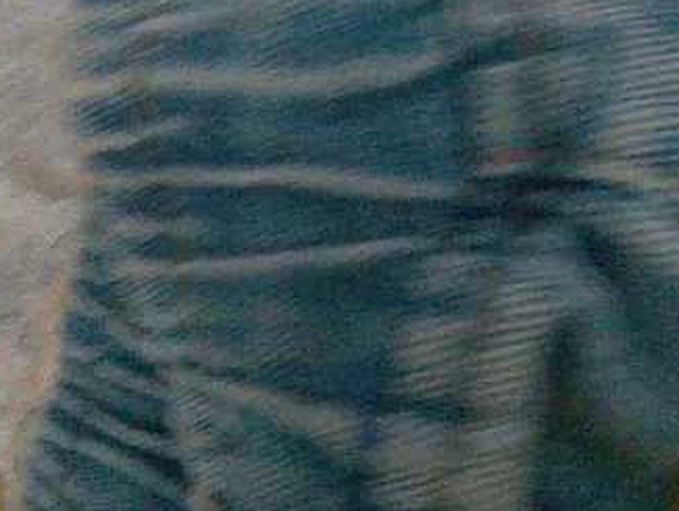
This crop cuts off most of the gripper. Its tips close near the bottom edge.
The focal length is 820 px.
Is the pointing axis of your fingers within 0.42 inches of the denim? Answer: no
